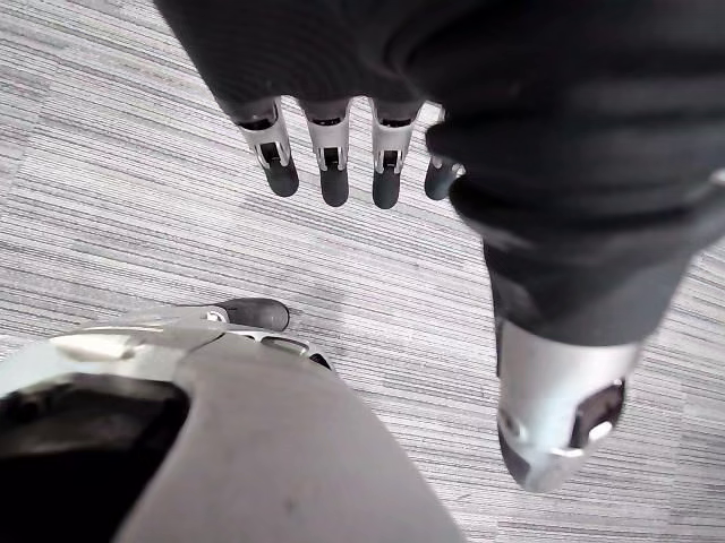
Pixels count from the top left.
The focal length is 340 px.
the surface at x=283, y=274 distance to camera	57cm
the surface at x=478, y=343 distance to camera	66cm
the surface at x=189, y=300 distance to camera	53cm
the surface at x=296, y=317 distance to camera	57cm
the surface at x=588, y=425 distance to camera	8cm
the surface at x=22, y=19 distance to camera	48cm
